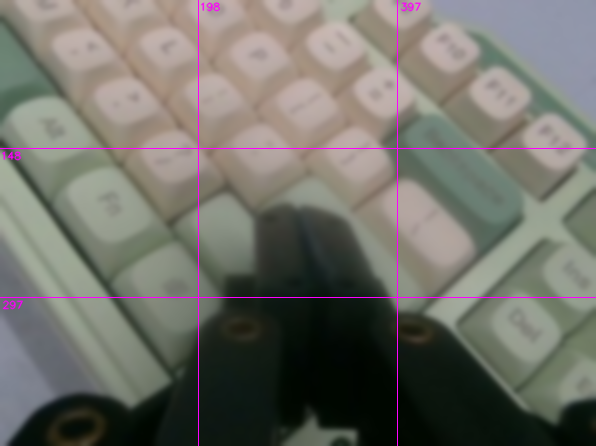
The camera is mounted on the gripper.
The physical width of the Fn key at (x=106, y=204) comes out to 16 mm.
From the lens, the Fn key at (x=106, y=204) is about 109 mm away.
